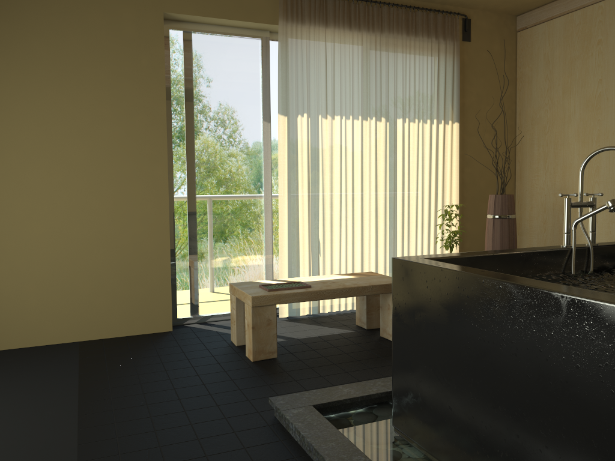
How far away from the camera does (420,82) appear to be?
4.62 metres

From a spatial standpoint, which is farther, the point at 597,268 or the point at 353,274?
the point at 353,274

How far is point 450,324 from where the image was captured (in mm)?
1835

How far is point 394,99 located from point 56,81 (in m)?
2.61

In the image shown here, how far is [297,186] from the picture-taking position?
422cm

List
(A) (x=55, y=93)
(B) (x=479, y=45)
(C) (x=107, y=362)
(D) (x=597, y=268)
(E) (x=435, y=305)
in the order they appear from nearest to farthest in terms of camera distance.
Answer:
(E) (x=435, y=305), (D) (x=597, y=268), (C) (x=107, y=362), (A) (x=55, y=93), (B) (x=479, y=45)

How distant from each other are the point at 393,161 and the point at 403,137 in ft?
0.74

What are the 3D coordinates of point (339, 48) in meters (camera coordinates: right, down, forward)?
(0.26, -1.41, 4.32)

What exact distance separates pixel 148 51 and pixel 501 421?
3304 millimetres

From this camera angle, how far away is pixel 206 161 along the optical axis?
13.6 ft

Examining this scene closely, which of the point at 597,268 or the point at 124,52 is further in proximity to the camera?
the point at 124,52

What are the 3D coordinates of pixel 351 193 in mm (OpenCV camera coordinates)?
(368, -240, 4439)

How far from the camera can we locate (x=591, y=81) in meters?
4.35

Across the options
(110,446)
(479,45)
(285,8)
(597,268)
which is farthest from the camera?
(479,45)

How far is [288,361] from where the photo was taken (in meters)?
3.21

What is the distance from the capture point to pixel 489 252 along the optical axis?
2290 millimetres

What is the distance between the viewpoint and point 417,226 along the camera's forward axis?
4.69 m

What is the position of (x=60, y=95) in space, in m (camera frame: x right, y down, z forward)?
(-1.66, -0.85, 3.57)

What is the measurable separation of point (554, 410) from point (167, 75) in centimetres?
347

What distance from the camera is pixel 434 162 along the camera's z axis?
4.75 m

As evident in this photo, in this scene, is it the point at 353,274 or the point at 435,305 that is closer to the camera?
the point at 435,305

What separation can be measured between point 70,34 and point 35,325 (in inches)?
77.6

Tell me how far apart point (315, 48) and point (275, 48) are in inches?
13.5
